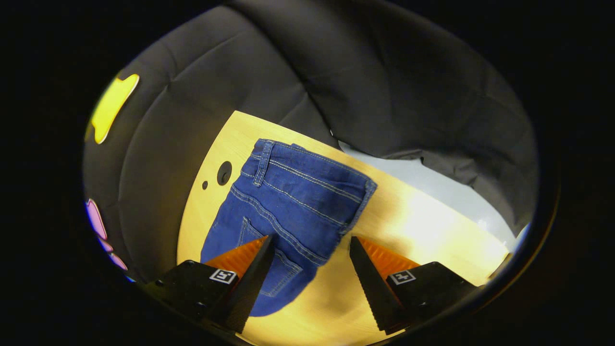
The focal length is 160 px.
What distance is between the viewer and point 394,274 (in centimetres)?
6.3

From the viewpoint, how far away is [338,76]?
28.5 centimetres

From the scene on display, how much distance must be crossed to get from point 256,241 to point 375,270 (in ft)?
0.359

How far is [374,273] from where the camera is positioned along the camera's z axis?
0.075 meters

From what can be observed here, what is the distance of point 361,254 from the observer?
107 mm

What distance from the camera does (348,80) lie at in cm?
28.9

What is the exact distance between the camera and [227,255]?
0.095 meters

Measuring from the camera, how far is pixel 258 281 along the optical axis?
85mm

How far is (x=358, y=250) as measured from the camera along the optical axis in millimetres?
116

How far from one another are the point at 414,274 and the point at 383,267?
26mm

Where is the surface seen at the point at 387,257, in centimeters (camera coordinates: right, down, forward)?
(6.2, 7.1, 9.3)

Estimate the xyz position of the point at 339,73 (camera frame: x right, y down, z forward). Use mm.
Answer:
(73, -272, 274)

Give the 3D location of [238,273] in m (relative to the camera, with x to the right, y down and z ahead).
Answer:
(-0.046, 0.072, 0.074)

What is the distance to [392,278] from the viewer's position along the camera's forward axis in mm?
59

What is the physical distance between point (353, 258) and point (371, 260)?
4.0 centimetres
